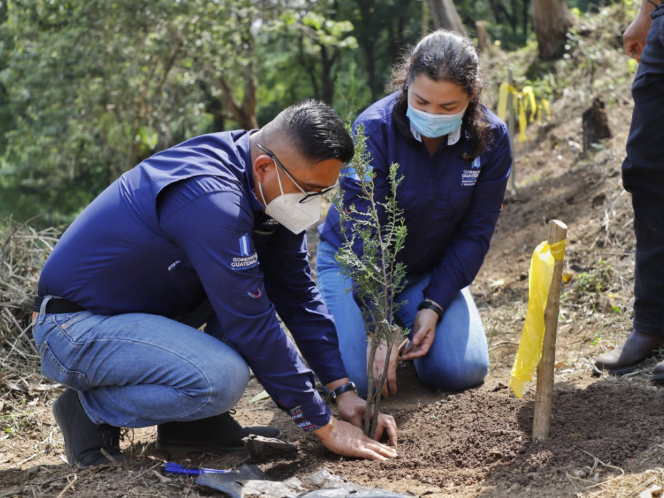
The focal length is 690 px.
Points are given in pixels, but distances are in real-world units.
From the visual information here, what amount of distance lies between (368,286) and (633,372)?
131 cm

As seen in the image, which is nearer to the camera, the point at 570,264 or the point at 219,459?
the point at 219,459

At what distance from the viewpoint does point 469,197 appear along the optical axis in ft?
10.8

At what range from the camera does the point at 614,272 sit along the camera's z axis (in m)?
4.21

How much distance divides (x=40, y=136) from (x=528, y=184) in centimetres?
753

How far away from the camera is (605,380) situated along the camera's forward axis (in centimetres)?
298

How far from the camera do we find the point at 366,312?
2.74 meters

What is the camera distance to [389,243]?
2.57 m

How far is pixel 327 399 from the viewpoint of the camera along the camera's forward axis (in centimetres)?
347

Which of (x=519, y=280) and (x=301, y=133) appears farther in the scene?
(x=519, y=280)

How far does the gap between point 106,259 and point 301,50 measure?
20673 mm

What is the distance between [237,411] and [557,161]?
538 cm

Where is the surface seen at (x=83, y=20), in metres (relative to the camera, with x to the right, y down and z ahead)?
(-3.20, -2.95, 8.83)

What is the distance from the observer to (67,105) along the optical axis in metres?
9.72

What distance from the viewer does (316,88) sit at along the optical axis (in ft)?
76.8

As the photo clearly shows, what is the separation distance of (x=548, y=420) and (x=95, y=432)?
5.48 ft

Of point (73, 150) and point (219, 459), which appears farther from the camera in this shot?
point (73, 150)

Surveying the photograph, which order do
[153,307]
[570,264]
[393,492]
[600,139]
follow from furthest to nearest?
[600,139]
[570,264]
[153,307]
[393,492]

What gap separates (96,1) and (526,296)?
6720 millimetres

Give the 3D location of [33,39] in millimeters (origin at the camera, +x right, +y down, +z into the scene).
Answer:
(-4193, -2942, 9609)

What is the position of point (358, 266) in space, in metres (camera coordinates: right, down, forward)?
(0.10, 0.07, 2.62)

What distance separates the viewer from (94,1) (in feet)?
28.2

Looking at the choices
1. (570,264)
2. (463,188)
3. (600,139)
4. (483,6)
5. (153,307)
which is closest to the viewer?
(153,307)
